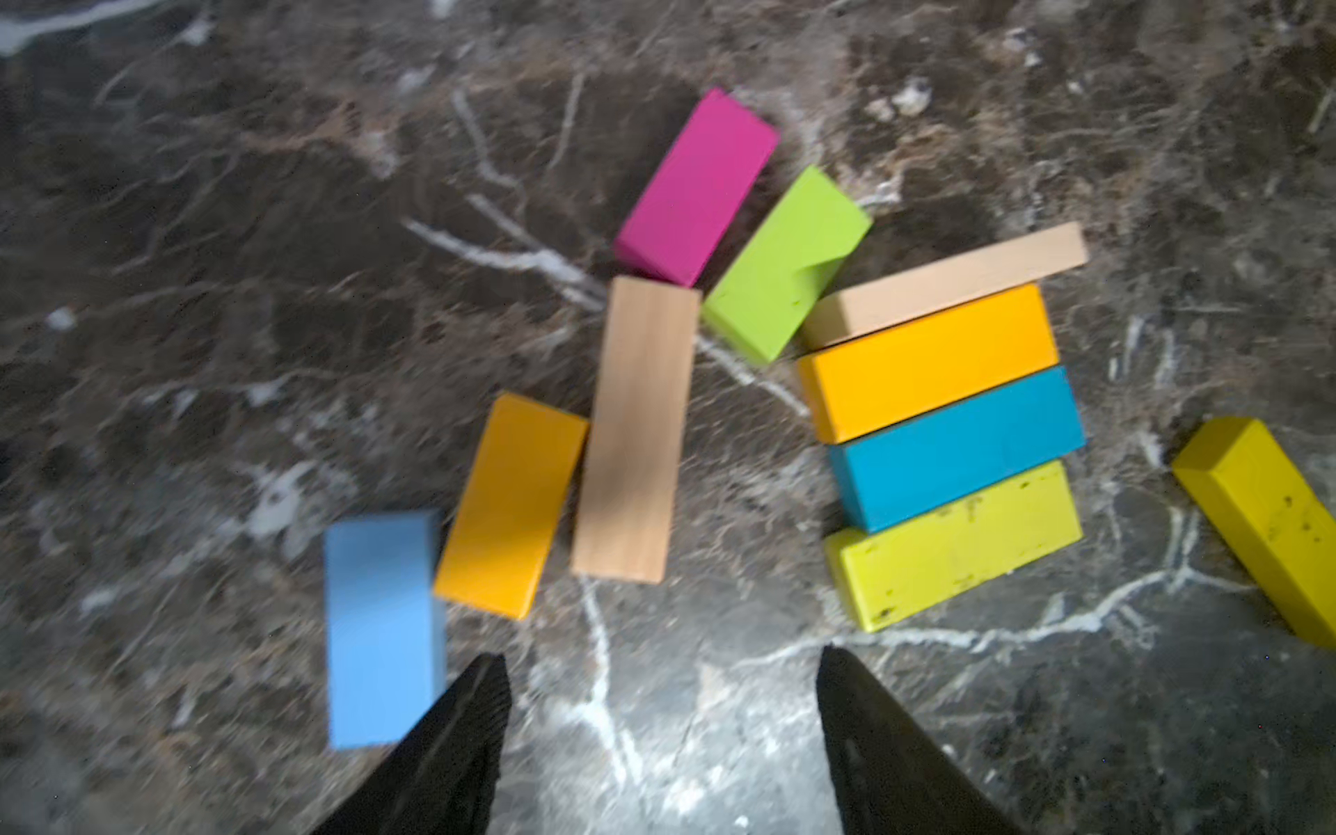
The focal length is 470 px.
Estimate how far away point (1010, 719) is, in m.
0.177
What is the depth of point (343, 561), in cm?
13.6
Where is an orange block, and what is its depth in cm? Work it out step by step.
Pixel: (893, 375)
Opposite edges: (809, 404), (1048, 324)
Size in the image = sqrt((1048 - 809)^2 + (404 - 324)^2) = 252 px
Real size: about 9.3 cm
Depth = focal length * real size / size in the image = 470 * 9.3 / 252 = 17.3 cm
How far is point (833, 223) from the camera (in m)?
0.161
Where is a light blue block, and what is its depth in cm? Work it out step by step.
Pixel: (939, 456)
Opposite edges: (841, 494), (1076, 410)
Size in the image = sqrt((1076 - 841)^2 + (494 - 410)^2) = 250 px
Real size: about 9.2 cm
Depth = focal length * real size / size in the image = 470 * 9.2 / 250 = 17.3 cm
